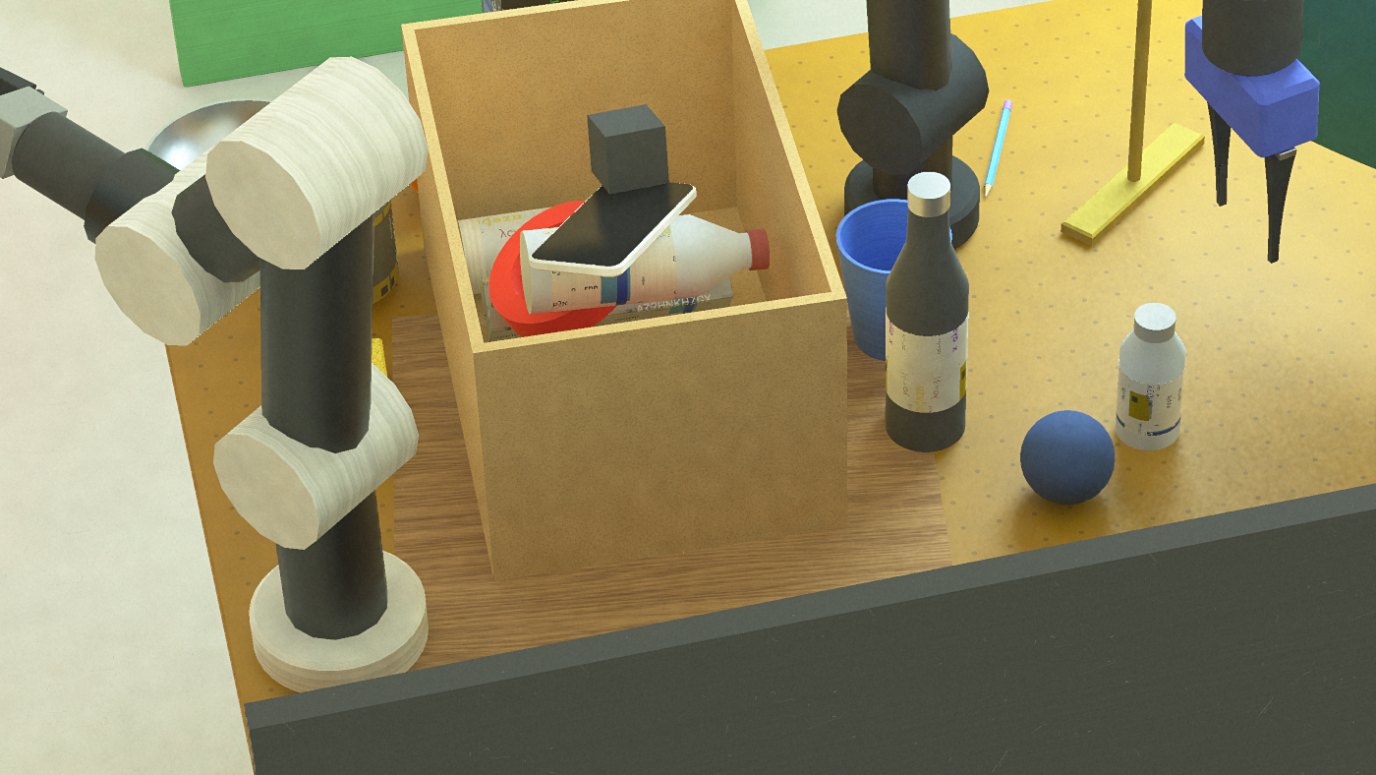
depth at the bottle seen at (1150, 380):
2.74 m
the pencil seen at (998, 147) observed depth:
3.04 m
camera depth of the phone seen at (611, 230):
2.70 m
range to the surface at (854, 230):
2.85 m
lens-to-surface at (196, 335) distance:
2.47 m
